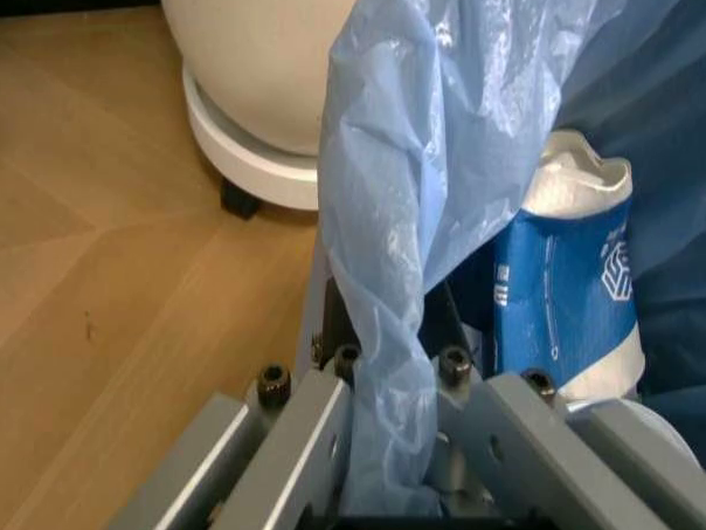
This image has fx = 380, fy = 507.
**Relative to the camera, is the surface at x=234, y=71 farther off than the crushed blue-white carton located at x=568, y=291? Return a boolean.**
true

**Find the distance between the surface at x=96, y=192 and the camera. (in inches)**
It's roughly 22.8 in from the lens.

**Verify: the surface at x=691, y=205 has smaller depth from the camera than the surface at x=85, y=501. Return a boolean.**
true

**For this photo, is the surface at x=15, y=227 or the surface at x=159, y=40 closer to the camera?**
The surface at x=15, y=227 is closer to the camera.

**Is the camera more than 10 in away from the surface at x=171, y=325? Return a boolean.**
true

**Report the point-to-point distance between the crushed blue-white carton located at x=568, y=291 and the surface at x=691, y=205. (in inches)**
It comes to 2.3 in.

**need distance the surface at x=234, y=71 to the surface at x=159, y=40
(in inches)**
Roughly 18.1 in in a straight line.

